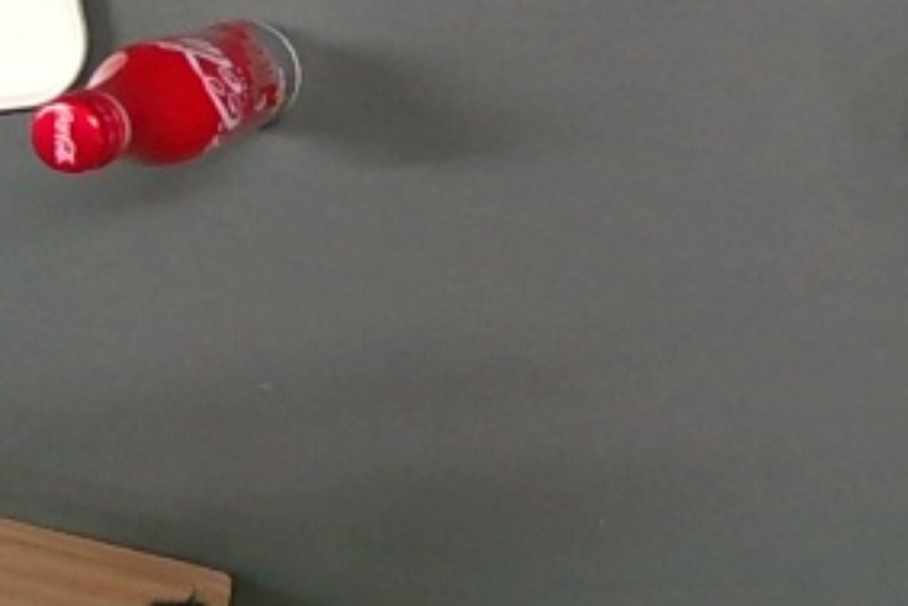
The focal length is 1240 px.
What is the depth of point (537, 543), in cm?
66.2
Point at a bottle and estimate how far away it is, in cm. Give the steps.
Position in the image: (165, 101)
Edges: (150, 40), (179, 162)
Size in the image = √((179 - 150)² + (162 - 40)²) = 125 px
Real size ≈ 5.1 cm
Depth = focal length · real size / size in the image = 1240 · 5.1 / 125 = 50.6 cm
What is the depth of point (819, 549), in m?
0.661
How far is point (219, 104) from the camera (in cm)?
50.8
